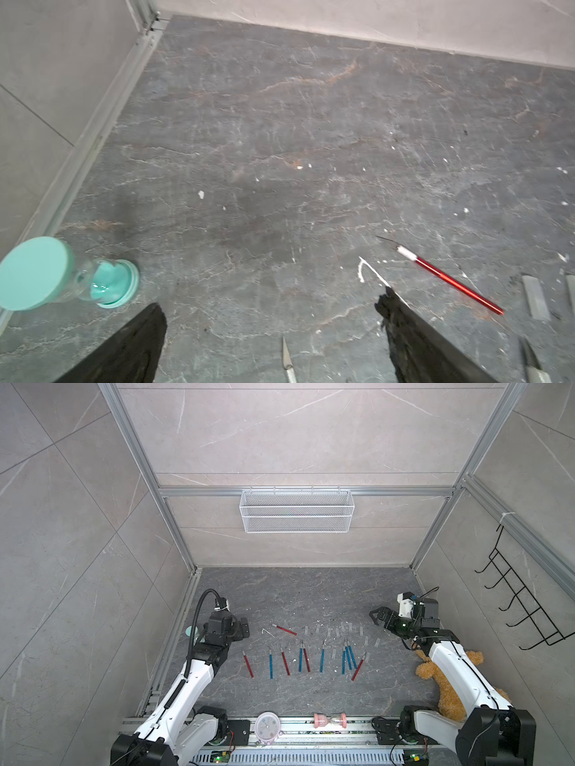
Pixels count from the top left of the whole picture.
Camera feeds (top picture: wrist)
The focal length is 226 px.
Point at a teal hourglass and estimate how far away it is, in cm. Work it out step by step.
Position in the image: (65, 275)
Opposite edges: (64, 242), (65, 301)
Size in pixels = √((65 - 64)² + (301 - 242)²) = 59 px
Actual size ≈ 4.0 cm
Distance from the camera = focal length × actual size / size in pixels = 226 × 4.0 / 59 = 15.3 cm
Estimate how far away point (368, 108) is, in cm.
34.6
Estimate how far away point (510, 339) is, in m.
0.225
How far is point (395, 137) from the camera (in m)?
0.325
